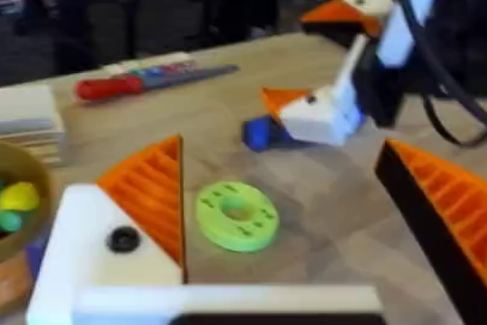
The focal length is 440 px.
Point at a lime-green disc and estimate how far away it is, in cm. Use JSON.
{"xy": [238, 217], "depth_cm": 44.0}
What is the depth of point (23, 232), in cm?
31.2
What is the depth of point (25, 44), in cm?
283.5
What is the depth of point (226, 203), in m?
0.457
